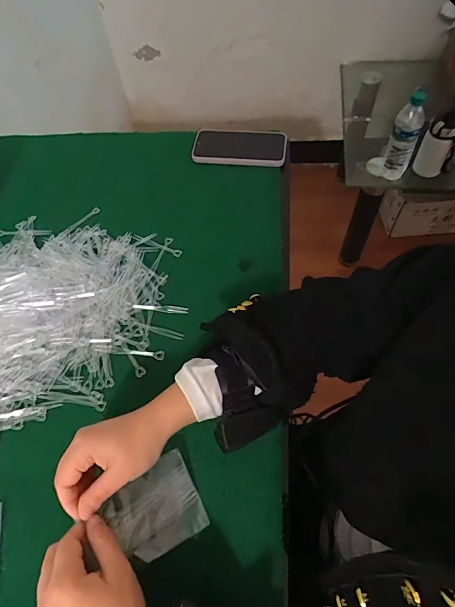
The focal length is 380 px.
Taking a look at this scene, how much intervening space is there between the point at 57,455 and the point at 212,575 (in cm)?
21.0

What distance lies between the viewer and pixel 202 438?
1.373 feet

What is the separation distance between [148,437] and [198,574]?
0.432ft

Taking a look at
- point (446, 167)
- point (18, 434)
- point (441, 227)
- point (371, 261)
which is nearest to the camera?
point (18, 434)

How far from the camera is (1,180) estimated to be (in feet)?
2.141

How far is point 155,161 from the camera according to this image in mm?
613

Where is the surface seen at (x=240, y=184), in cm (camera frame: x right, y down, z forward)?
(2.2, -19.8, 63.4)

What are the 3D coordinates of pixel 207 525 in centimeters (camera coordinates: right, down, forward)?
(-2.0, 22.1, 38.1)

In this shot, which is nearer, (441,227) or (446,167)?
(446,167)

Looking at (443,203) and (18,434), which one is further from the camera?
(443,203)

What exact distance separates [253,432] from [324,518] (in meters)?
0.167

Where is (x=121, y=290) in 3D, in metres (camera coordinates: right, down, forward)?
(-0.142, -0.017, 0.514)

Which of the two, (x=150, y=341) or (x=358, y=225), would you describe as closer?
(x=150, y=341)

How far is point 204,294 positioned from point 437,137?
2.538 ft

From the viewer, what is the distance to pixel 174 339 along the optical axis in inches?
19.14

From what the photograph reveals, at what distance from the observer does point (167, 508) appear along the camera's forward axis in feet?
1.255

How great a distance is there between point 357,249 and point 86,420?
3.754 ft

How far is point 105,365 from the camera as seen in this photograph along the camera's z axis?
0.471 m

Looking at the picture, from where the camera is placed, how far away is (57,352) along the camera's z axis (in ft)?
1.561

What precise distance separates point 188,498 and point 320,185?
4.719 feet

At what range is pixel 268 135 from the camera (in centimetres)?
65.8

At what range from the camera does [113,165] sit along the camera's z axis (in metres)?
0.629

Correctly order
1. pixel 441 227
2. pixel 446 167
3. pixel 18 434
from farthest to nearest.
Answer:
pixel 441 227
pixel 446 167
pixel 18 434
